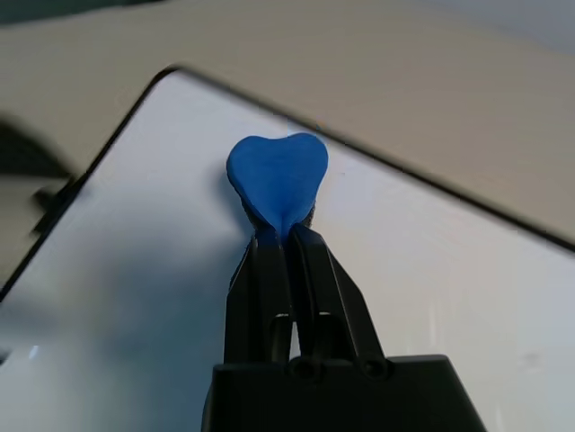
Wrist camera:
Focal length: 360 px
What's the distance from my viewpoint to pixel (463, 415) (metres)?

Maybe 0.061 metres.

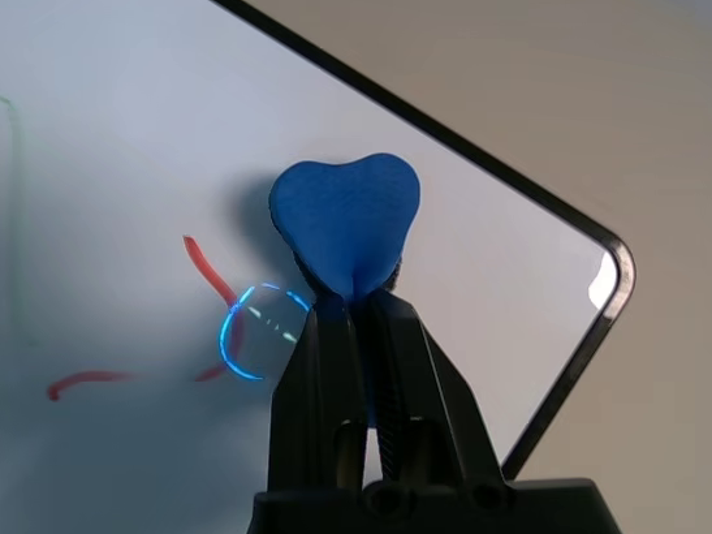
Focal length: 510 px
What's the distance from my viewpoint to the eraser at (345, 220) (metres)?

Maybe 0.134 metres.

